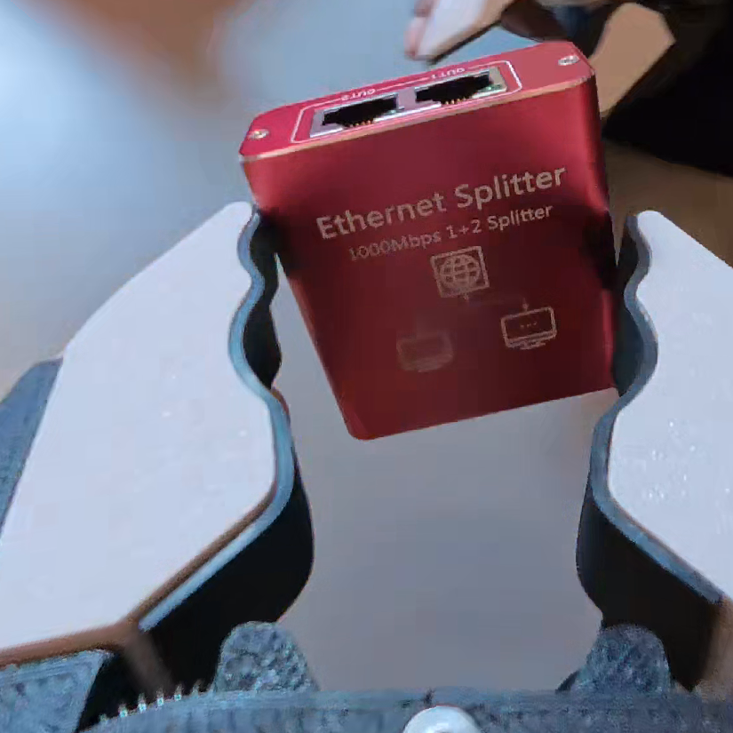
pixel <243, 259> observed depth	11.0 centimetres
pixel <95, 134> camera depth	28.3 centimetres
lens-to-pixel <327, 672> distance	24.0 centimetres
